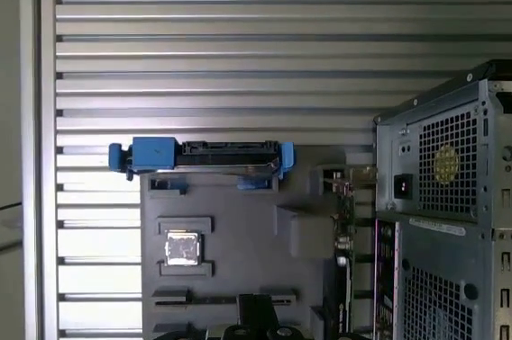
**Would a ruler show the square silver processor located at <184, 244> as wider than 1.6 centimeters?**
Yep.

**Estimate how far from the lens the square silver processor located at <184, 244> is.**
36.1 centimeters.

